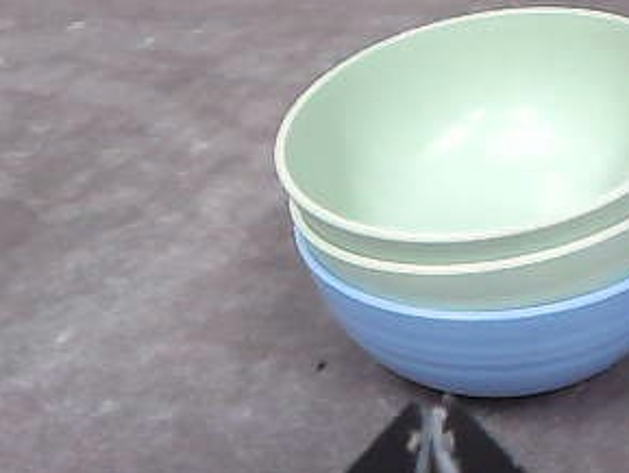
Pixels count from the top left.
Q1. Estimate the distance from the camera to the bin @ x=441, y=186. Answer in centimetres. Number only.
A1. No bin visible.

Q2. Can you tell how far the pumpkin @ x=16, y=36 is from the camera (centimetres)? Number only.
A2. No pumpkin in view.

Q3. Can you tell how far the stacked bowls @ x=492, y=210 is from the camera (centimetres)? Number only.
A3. 37.7

